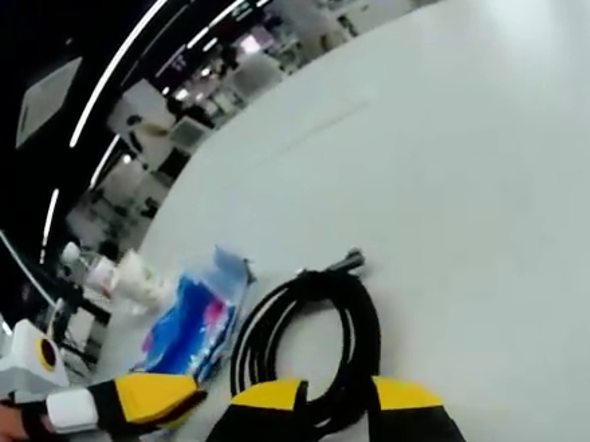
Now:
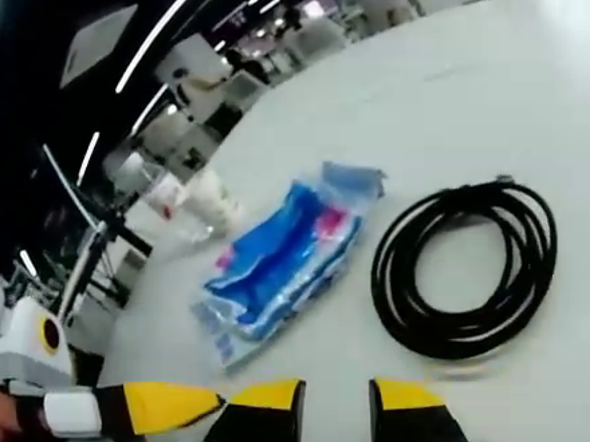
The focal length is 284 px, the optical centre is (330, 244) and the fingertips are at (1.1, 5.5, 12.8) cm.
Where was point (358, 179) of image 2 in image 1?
[233, 267]
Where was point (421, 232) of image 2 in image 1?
[276, 322]
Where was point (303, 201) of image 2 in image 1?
[190, 294]
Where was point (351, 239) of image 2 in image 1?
[228, 327]
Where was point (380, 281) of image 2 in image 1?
[239, 379]
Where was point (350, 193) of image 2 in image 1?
[227, 282]
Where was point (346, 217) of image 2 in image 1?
[224, 307]
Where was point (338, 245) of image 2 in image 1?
[219, 334]
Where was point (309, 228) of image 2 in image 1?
[201, 316]
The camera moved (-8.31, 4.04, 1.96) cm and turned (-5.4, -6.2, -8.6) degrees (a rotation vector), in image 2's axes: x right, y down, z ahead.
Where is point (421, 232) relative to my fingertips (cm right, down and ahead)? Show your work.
In image 1: (276, 322)
Lens distortion: small
Corrected for the turn = (276, 322) rotated by (5.4, 6.2, 8.6) degrees = (299, 287)
Disparity in x = 299 - 421 = -122 px
Pixels from centre = 299 - 330 = -31 px
Depth = (focal length * move right - pixels from centre * move ahead) / disparity = (284 * (-8.31) - (-31) * 1.96) / (-122) = (-2360.04 - (-60.76)) / (-122) = -2299.28 / (-122) = 18.8 cm
Right of the camera ≈ 6.3 cm
Down from the camera ≈ -0.9 cm
From the fingertips = (right, down, depth) - fingertips = (6.3, -0.9, 18.8) - (1.1, 5.5, 12.8) = (5.2, -6.4, 6.0) cm
Between the fingers? no
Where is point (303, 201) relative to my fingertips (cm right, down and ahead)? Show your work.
In image 1: (190, 294)
Lens distortion: too large to triangulate
Estimated depth ≈ 23.2 cm
Right of the camera = (x - centre x) * depth / focal length = (303 - 330) * 23.2 / 284 = -2.2 cm
Down from the camera = (y - centre y) * depth / focal length = (201 - 244) * 23.2 / 284 = -3.5 cm
From the fingertips = (right, down, depth) - fingertips = (-2.2, -3.5, 23.2) - (1.1, 5.5, 12.8) = (-3.3, -9.0, 10.4) cm
Between the fingers? no
